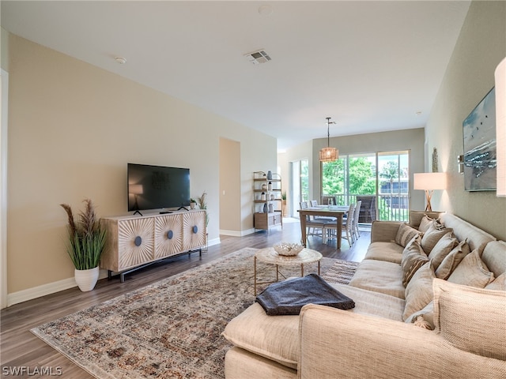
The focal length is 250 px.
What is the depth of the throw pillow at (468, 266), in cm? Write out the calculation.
Opposite edges: (447, 281), (478, 254)
Real size ~ 22.5 cm
Size in pixels = sqrt((478 - 447)**2 + (281 - 254)**2) = 41 px
Distance = focal length * real size / size in pixels = 250 * 22.5 / 41 = 137.2 cm
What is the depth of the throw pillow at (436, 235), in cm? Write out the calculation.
Opposite edges: (425, 253), (451, 228)
Real size ~ 33.1 cm
Size in pixels = sqrt((451 - 425)**2 + (253 - 228)**2) = 36 px
Distance = focal length * real size / size in pixels = 250 * 33.1 / 36 = 229.9 cm
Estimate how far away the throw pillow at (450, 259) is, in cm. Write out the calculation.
Opposite edges: (467, 242), (437, 278)
Real size ~ 29.8 cm
Size in pixels = sqrt((467 - 437)**2 + (278 - 242)**2) = 47 px
Distance = focal length * real size / size in pixels = 250 * 29.8 / 47 = 158.5 cm
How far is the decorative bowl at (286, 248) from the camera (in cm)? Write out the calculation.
Opposite edges: (273, 248), (303, 248)
Real size ~ 33.4 cm
Size in pixels = 303 - 273 = 30 px
Distance = focal length * real size / size in pixels = 250 * 33.4 / 30 = 278.3 cm
